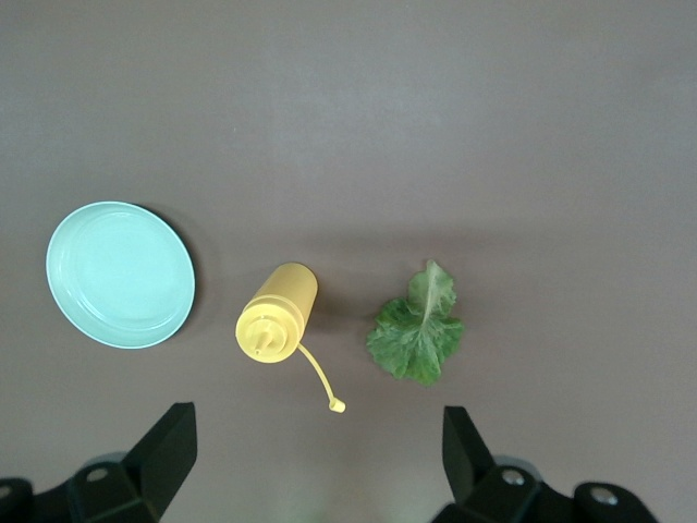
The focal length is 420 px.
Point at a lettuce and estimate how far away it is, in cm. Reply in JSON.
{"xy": [415, 337], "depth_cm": 55.4}
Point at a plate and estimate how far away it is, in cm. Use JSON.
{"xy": [120, 269], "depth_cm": 56.3}
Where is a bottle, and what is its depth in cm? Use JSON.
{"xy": [272, 321], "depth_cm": 39.1}
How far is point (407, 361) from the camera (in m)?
0.567
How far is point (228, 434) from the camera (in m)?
0.622
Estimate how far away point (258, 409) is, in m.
0.610
